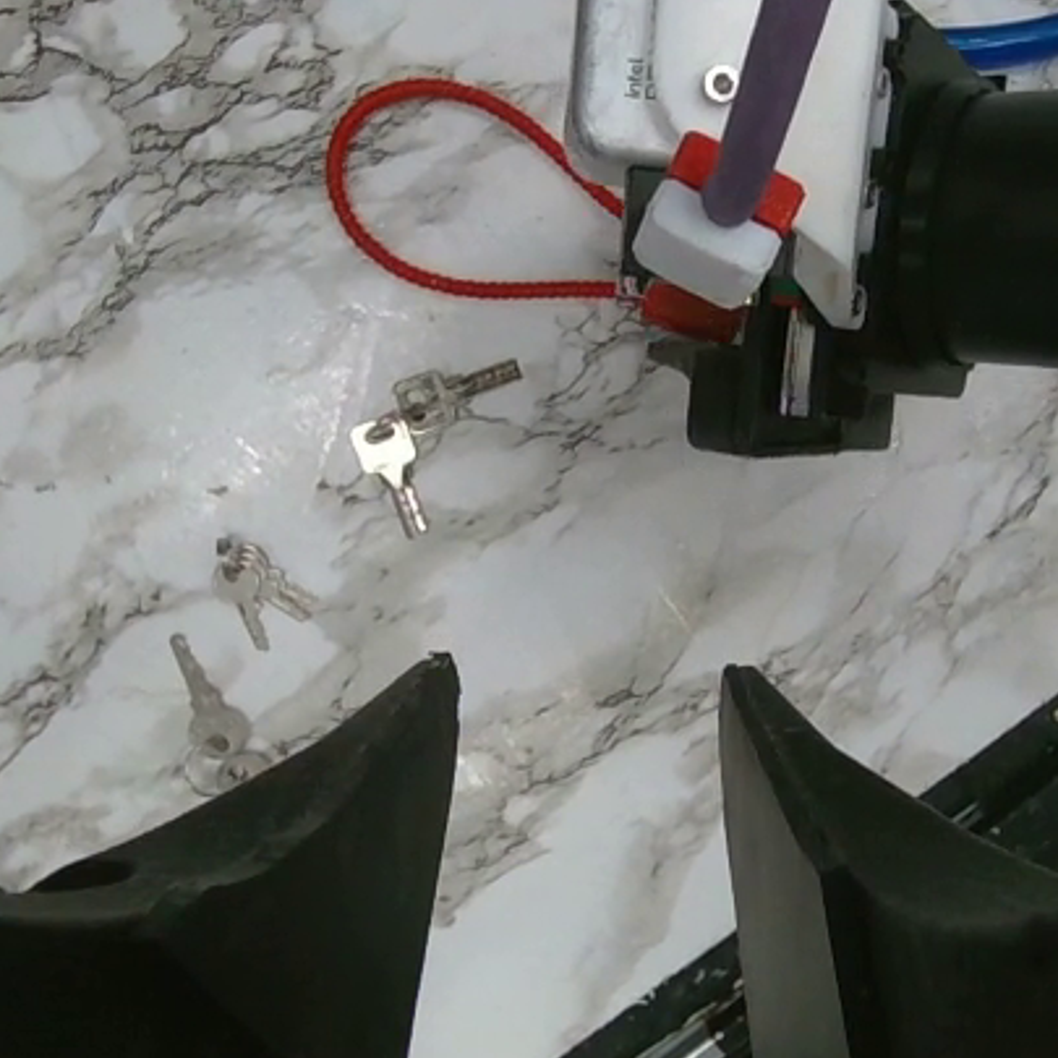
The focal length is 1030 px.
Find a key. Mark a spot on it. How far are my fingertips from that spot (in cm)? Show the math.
Where the fingertips would meet: pixel (587, 693), depth ~ 14.9 cm
Key: pixel (382, 445), depth ~ 33.5 cm
Ahead = object depth - fingertip depth = 33.5 - 14.9 = 18.6 cm
Right of the fingertips ~ -7.5 cm
Down from the fingertips ~ -5.7 cm
Total distance = sqrt(ahead**2 + right**2 + down**2) = sqrt(18.6**2 + (-7.5)**2 + (-5.7)**2) = 20.8 cm
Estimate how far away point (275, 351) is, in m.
0.326
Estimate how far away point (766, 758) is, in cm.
10.6
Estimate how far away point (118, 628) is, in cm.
33.7
